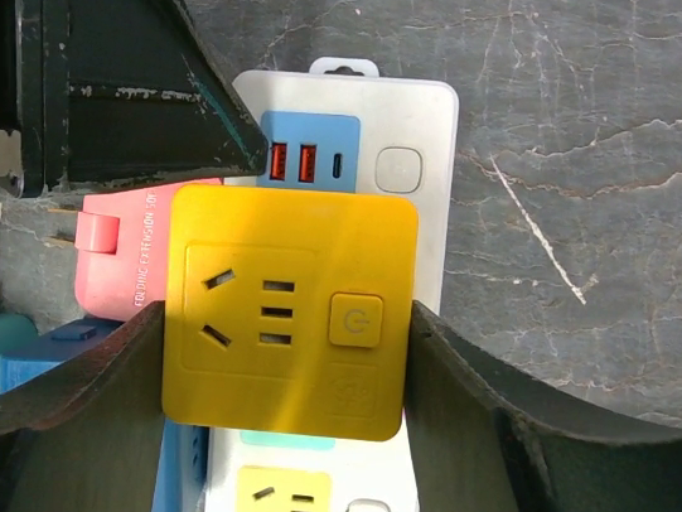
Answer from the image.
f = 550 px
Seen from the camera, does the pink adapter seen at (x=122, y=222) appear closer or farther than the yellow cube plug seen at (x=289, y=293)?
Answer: farther
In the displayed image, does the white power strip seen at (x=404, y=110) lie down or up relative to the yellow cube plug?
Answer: up
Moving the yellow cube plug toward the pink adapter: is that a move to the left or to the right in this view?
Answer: left
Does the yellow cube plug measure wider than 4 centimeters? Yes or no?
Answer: Yes.
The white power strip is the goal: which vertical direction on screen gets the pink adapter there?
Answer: up
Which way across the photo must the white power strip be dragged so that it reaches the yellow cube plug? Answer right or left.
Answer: left
